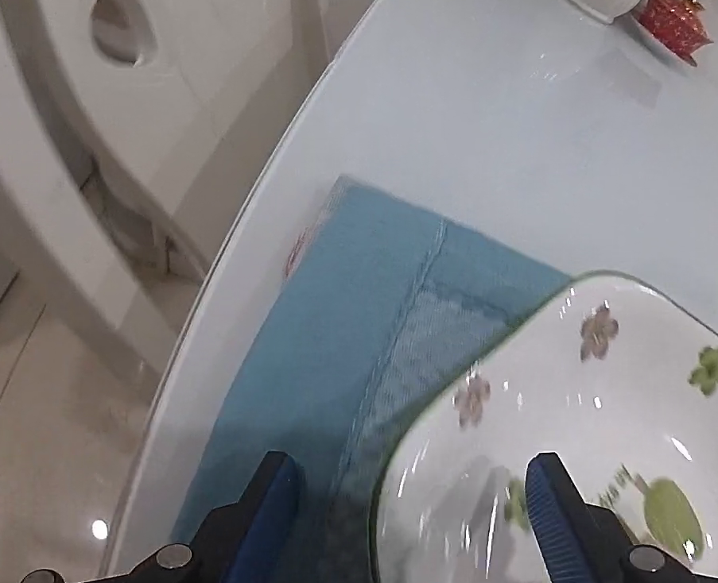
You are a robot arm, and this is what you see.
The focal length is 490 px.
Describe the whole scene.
A white dish with a green rim and painted flowers sits on a blue cloth on a glossy white table. Two dark gripper fingers reach in from the bottom edge, and a shiny red object is partly visible at the top right. A white chair and a pale, shiny tiled floor can be seen on the left.
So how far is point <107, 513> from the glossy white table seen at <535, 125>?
79.4 cm
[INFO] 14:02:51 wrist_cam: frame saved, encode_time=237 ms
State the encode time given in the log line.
237 ms
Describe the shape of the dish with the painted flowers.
Squarish with rounded corners
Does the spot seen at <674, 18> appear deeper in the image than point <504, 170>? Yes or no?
yes
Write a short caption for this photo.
Gripper over a floral dish on a table
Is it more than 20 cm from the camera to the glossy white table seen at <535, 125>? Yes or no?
yes
